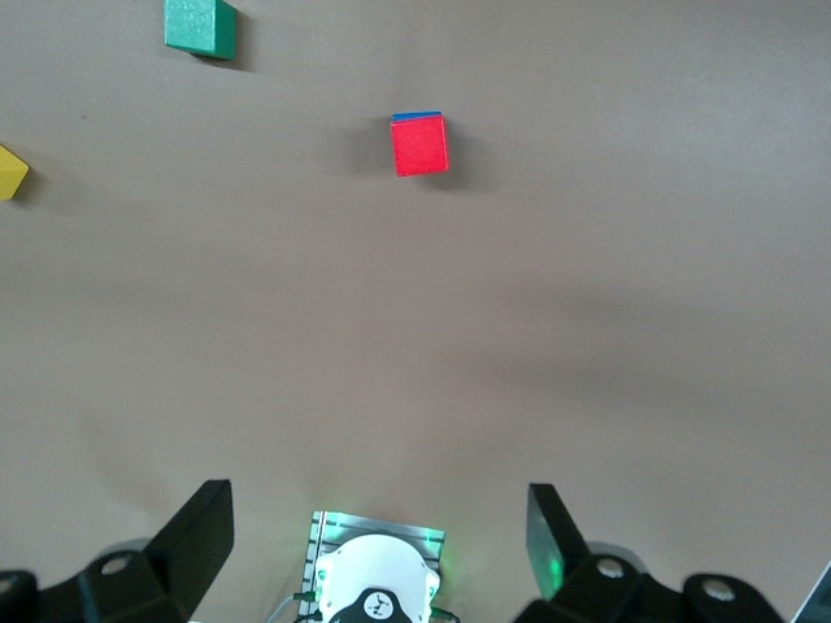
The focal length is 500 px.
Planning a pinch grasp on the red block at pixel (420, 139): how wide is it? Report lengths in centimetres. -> 4.9 centimetres.
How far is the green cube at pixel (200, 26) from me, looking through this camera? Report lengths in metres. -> 0.470 metres.
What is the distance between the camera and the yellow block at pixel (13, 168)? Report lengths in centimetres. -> 54.8 centimetres.
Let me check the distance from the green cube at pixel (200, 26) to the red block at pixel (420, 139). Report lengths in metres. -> 0.234 metres.
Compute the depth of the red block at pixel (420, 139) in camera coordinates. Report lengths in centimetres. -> 47.1 centimetres.
